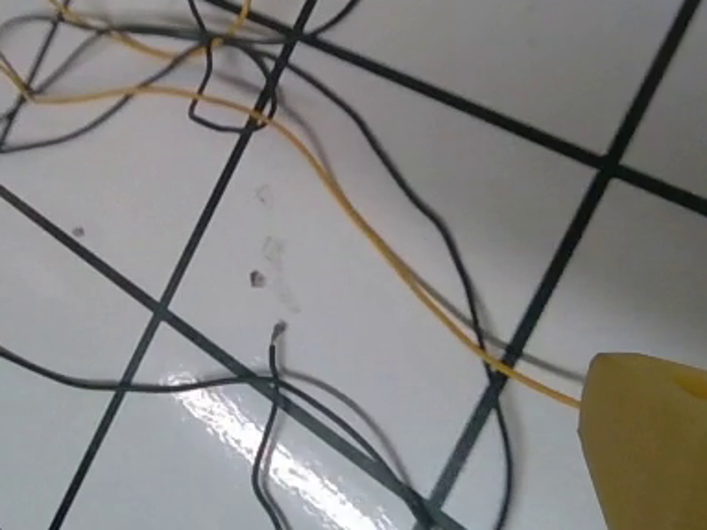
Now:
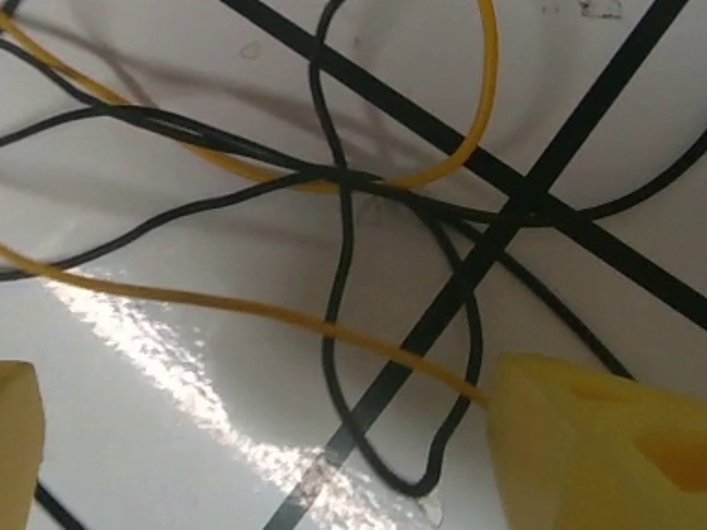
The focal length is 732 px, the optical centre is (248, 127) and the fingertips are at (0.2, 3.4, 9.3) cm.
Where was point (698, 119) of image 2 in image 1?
out of view
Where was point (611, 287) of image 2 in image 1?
[332, 64]
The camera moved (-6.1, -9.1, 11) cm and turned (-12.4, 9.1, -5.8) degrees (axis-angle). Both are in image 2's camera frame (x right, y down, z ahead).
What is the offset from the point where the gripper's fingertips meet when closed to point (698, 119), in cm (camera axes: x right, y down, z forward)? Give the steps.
Match in image 1: out of view, so can't triangulate
Depth ≈ 10.7 cm
Right of the camera = (x − centre x) × depth / focal length = (698 − 248) × 10.7 / 732 = 6.6 cm
Down from the camera = (y − centre y) × depth / focal length = (119 − 127) × 10.7 / 732 = -0.1 cm
From the fingertips = (right, down, depth) − fingertips = (6.6, -0.1, 10.7) − (0.2, 3.4, 9.3) = (6.4, -3.5, 1.4) cm
Between the fingers? no
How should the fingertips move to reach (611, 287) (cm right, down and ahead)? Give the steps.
Match in image 1: (332, 64)
Lens distortion: small
With the camera's turn undone = (332, 64) rotated by (12.4, -9.1, 5.8) degrees = (231, -97)
Shift in y = -97 − 287 = -384 px
Pixels from centre = -97 − 127 = -224 px
Depth = (focal length × move down − pixels from centre × move ahead) / shift = (732 × (-9.1) − (-224) × 11) / (-384) = (-6661.2 − (-2464)) / (-384) = -4197.2 / (-384) = 10.9 cm
Right of the camera = (x − centre x) × depth / focal length = (611 − 248) × 10.9 / 732 = 5.4 cm
Down from the camera = (y − centre y) × depth / focal length = (287 − 127) × 10.9 / 732 = 2.4 cm
From the fingertips = (right, down, depth) − fingertips = (5.4, 2.4, 10.9) − (0.2, 3.4, 9.3) = (5.2, -1.0, 1.6) cm
Between the fingers? no
